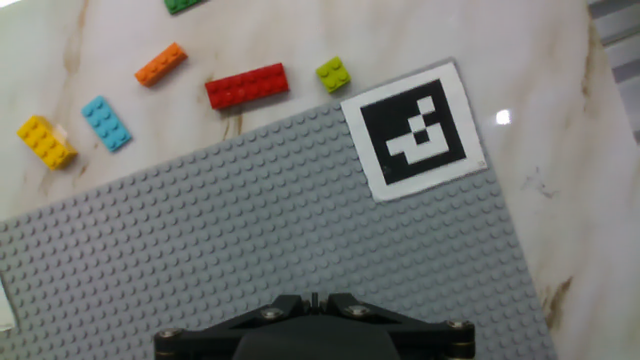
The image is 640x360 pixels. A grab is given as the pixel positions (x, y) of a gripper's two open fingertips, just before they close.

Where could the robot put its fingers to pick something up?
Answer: [[194, 100], [302, 69]]

